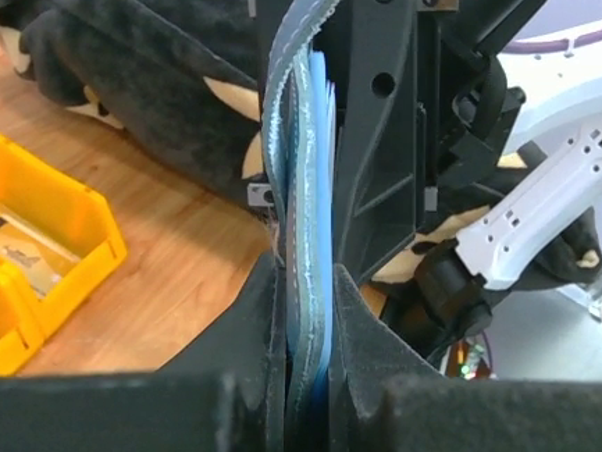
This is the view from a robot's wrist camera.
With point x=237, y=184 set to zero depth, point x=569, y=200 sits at -13.3 centimeters.
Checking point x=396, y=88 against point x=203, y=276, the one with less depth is point x=396, y=88.
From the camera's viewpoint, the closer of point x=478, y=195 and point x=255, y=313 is point x=255, y=313.
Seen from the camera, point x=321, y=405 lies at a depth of 9.3 centimeters.
